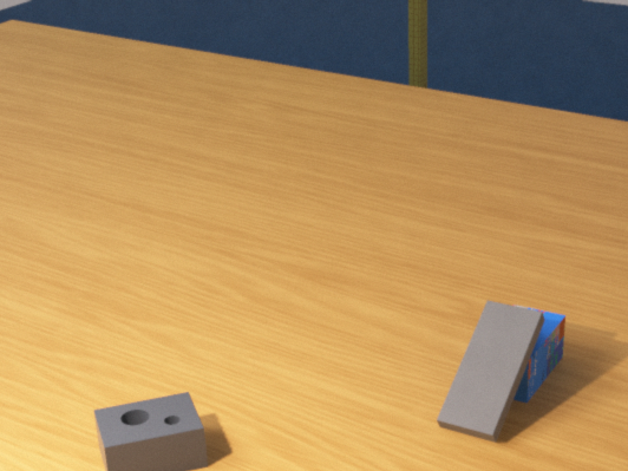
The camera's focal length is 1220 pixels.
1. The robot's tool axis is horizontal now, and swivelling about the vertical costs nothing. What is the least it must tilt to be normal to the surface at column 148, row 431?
89 deg.
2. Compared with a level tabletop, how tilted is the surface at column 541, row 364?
90 deg.
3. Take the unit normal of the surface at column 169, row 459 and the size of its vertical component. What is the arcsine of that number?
0 deg.
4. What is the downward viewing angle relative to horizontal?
25 deg.
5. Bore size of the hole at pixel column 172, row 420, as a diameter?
1.2 centimeters.
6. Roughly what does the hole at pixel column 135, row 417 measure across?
2.1 centimeters.
